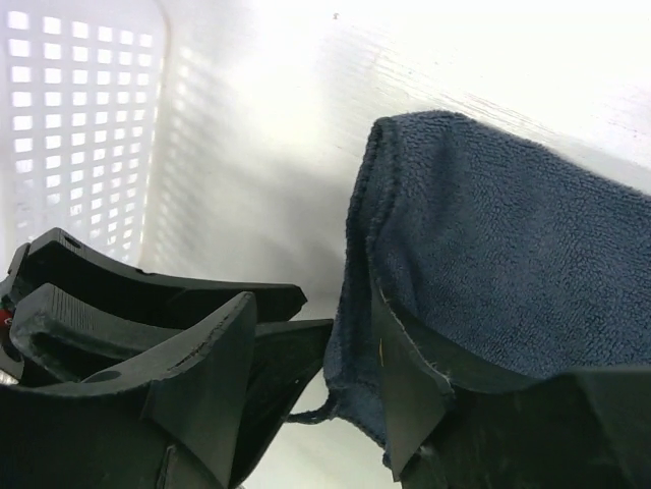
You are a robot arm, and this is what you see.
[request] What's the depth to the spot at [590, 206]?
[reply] about 126 mm
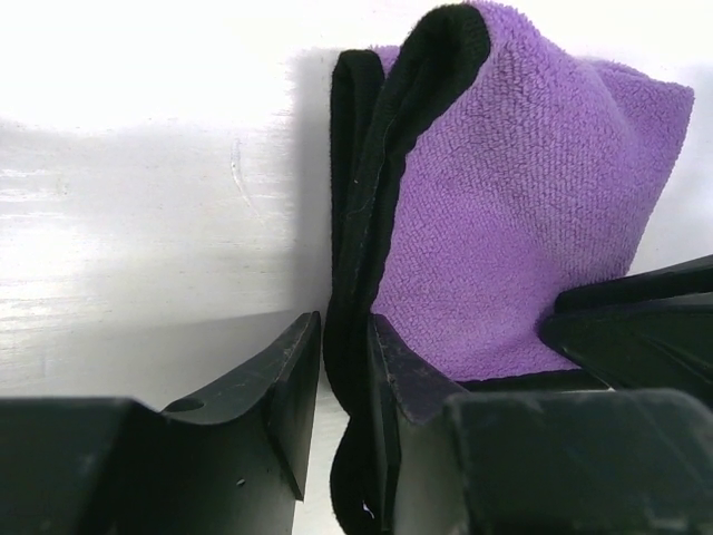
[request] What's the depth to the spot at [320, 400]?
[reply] about 161 mm
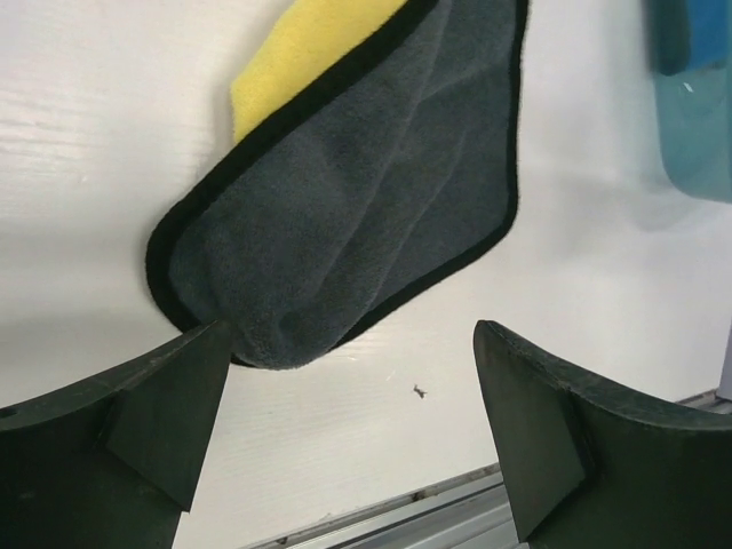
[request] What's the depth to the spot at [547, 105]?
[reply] about 311 mm
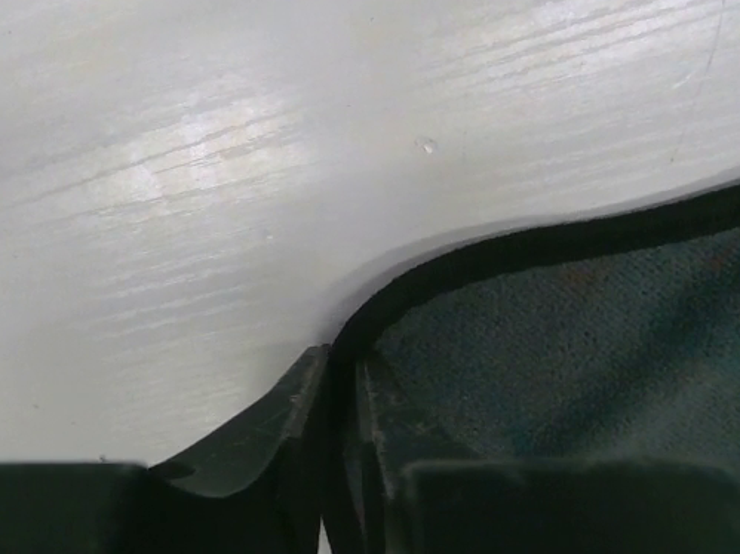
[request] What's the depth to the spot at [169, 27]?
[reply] about 127 mm
